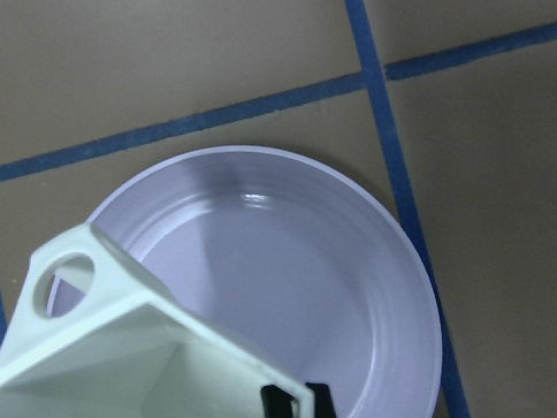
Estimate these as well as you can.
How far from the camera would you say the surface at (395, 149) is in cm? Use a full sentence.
Along the camera's viewing axis, the surface at (395, 149) is 29 centimeters out.
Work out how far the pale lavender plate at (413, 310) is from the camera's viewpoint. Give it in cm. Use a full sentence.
The pale lavender plate at (413, 310) lies at roughly 27 centimeters from the camera.
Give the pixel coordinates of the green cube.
I don't see the green cube anywhere in the frame.
